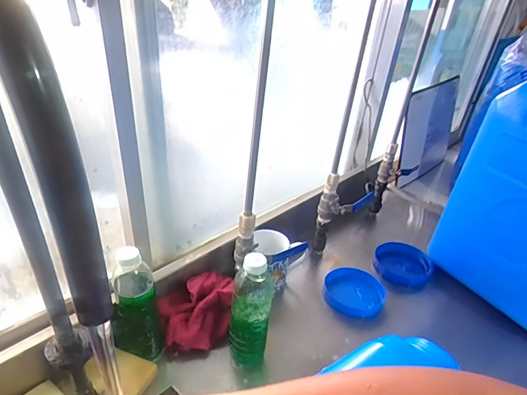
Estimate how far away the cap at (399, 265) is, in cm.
84.4
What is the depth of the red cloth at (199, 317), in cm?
67.5
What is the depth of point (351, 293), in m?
0.743
